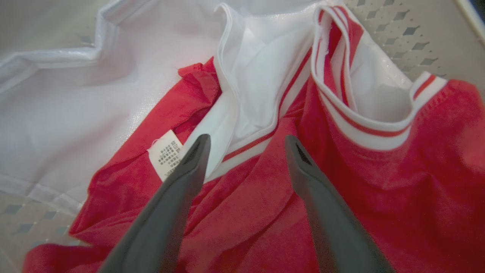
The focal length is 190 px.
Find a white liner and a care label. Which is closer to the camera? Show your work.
White liner: pixel (56, 114), depth ~ 10.1 cm
Care label: pixel (166, 151), depth ~ 13.6 cm
Compare the depths: 10.1 < 13.6
Closer to the camera: white liner
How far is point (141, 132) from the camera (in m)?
0.139
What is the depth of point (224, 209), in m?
0.105
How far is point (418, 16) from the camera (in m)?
0.111
